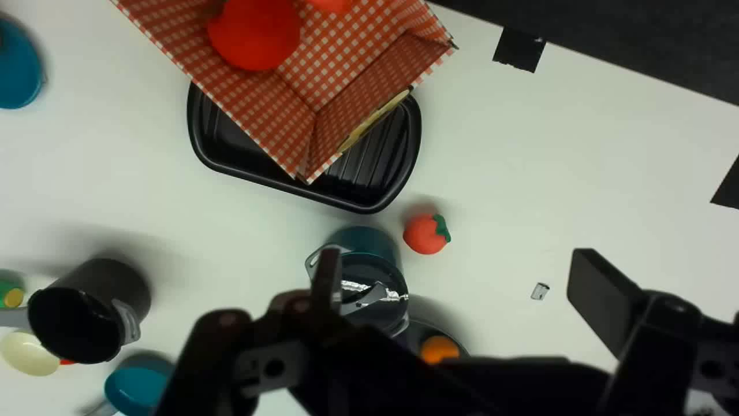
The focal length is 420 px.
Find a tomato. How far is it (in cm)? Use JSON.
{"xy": [426, 234], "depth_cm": 50.6}
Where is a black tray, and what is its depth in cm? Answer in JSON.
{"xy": [199, 138], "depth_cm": 48.0}
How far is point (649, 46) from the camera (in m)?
1.197
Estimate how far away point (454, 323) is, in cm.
61.4
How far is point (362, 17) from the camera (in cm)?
42.1
